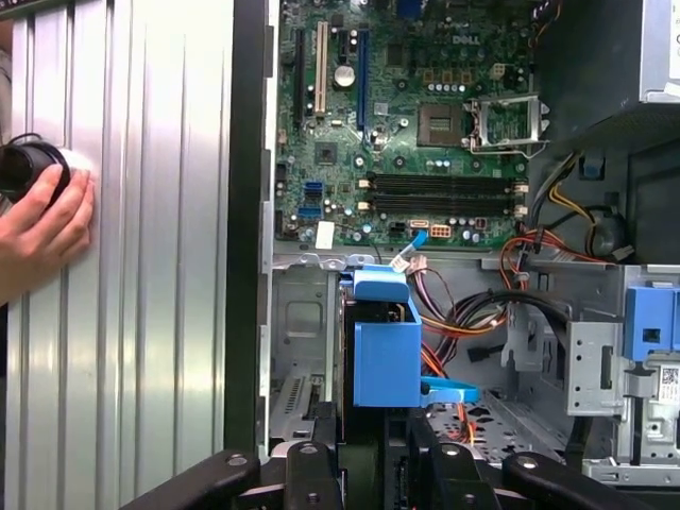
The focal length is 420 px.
Input: depth check: the spot at pixel [418, 409] vs the motherboard at [425, 126], which is farther
[A] the spot at pixel [418, 409]
[B] the motherboard at [425, 126]
Output: [B] the motherboard at [425, 126]
Input: I'd like to know which is nearer the camera: the spot at pixel [216, 164] or the drive cage at [590, 367].
[A] the spot at pixel [216, 164]
[B] the drive cage at [590, 367]
Output: [B] the drive cage at [590, 367]
Input: So how far away from us is the spot at pixel [268, 427] in this picture?
[A] 21.2 inches
[B] 43.6 inches
[C] 10.3 inches
[D] 89.9 inches
Output: [C] 10.3 inches
Input: Please tell me the depth of the spot at pixel [176, 129] as seen from the camera.
[A] 34.3 inches
[B] 16.7 inches
[C] 23.9 inches
Output: [B] 16.7 inches
Input: In this picture, how far from the camera is the spot at pixel [389, 251]?
[A] 8.1 inches
[B] 32.2 inches
[C] 16.2 inches
[D] 64.3 inches
Output: [C] 16.2 inches
Input: Could you estimate how far the spot at pixel [574, 235] is from the camera?
[A] 25.4 inches
[B] 16.5 inches
Output: [B] 16.5 inches
Input: Checking: how far is the spot at pixel [35, 20] from my camera right now?
[A] 16.5 inches
[B] 56.4 inches
[C] 30.5 inches
Output: [A] 16.5 inches
